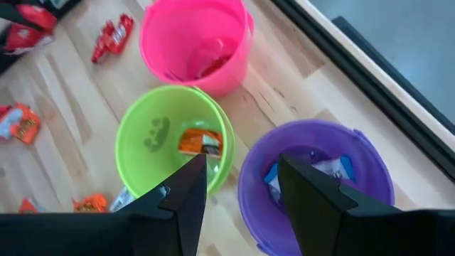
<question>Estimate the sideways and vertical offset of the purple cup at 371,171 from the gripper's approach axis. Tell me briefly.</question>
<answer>Go 0.140 metres right and 0.071 metres down.</answer>
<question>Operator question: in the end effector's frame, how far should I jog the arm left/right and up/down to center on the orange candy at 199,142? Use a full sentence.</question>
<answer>It's 0.053 metres left and 0.094 metres down in the gripper's frame.</answer>
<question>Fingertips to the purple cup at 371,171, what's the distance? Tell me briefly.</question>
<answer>That's about 0.193 metres.</answer>
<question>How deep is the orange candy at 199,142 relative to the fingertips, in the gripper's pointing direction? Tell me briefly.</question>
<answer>Around 0.233 metres forward.</answer>
